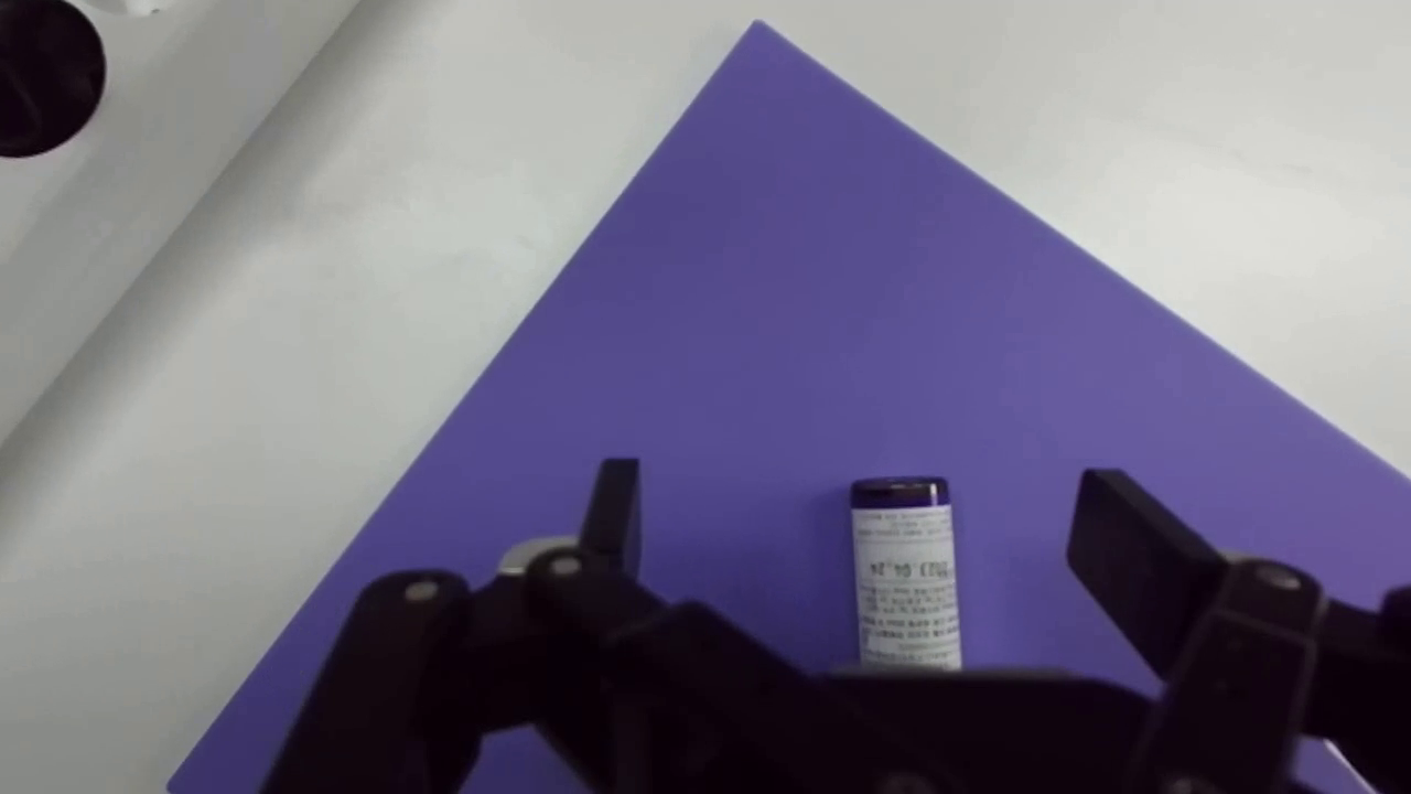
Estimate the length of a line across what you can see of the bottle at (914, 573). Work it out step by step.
Actual size ~ 2.4 cm
Endpoints: (855, 578), (956, 571)
Size in pixels = sqrt((956 - 855)**2 + (578 - 571)**2) = 101 px
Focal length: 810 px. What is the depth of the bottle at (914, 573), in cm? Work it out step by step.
Distance from the camera = focal length * actual size / size in pixels = 810 * 2.4 / 101 = 19.2 cm
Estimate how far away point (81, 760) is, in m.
0.213
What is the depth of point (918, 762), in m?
0.073
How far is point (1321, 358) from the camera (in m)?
0.217
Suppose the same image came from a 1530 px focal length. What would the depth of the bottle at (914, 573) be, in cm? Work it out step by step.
Distance from the camera = focal length * actual size / size in pixels = 1530 * 2.4 / 101 = 36.4 cm
